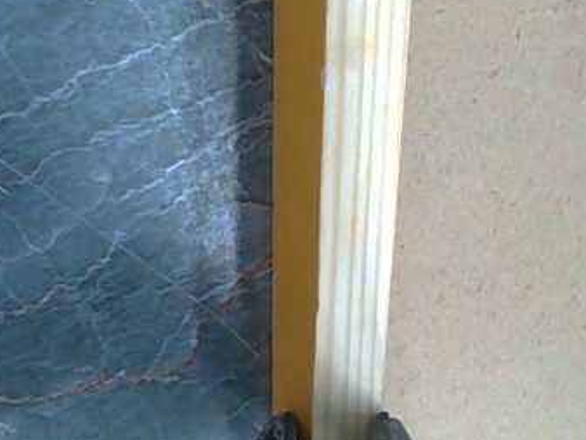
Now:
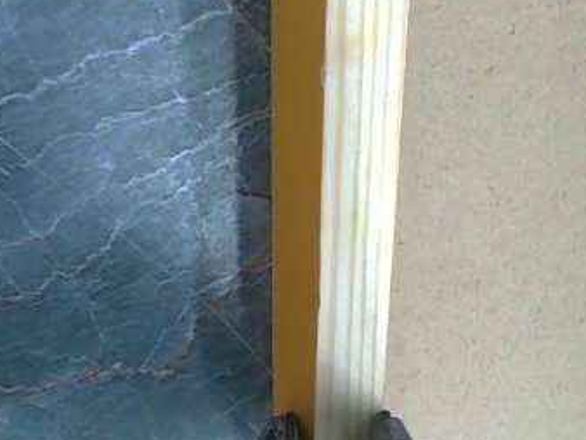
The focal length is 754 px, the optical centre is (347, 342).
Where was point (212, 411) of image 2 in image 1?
[218, 415]
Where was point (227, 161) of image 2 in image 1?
[224, 169]
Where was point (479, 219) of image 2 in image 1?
[482, 217]
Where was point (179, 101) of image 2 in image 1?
[172, 112]
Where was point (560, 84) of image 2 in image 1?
[563, 77]
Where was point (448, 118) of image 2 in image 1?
[447, 118]
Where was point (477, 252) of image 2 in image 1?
[481, 249]
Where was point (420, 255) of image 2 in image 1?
[422, 255]
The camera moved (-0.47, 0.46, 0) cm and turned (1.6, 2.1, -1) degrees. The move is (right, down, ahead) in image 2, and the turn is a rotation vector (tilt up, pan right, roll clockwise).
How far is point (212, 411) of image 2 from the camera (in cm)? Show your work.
Match in image 1: (218, 415)
Lens distortion: small
With the camera's turn undone = (218, 415) rotated by (-1.6, -2.1, 1) degrees = (187, 434)
Shift in x = 187 - 212 = -25 px
Pixels from centre = 187 - 347 = -160 px
Depth = (focal length * move right - pixels from centre * move ahead) / shift = (754 * (-0.47) - (-160) * 0) / (-25) = (-354.38 - 0) / (-25) = -354.38 / (-25) = 14.2 cm
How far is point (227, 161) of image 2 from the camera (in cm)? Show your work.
Match in image 1: (224, 169)
Lens distortion: small
With the camera's turn undone = (224, 169) rotated by (-1.6, -2.1, 1) degrees = (199, 188)
Shift in x = 199 - 227 = -28 px
Pixels from centre = 199 - 347 = -148 px
Depth = (focal length * move right - pixels from centre * move ahead) / shift = (754 * (-0.47) - (-148) * 0) / (-28) = (-354.38 - 0) / (-28) = -354.38 / (-28) = 12.7 cm
